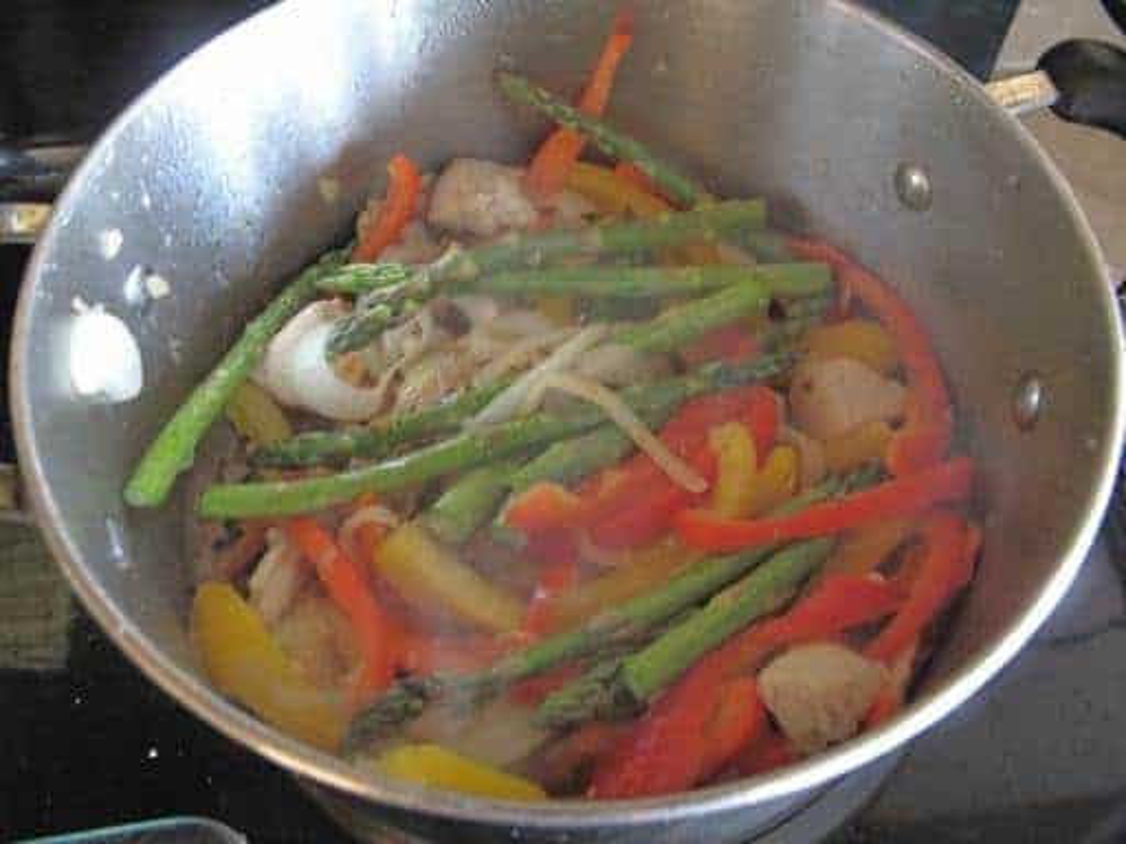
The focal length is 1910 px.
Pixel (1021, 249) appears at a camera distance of 20 in.
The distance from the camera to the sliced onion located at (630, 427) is 20 in.
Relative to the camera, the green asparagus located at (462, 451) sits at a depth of 19 in.
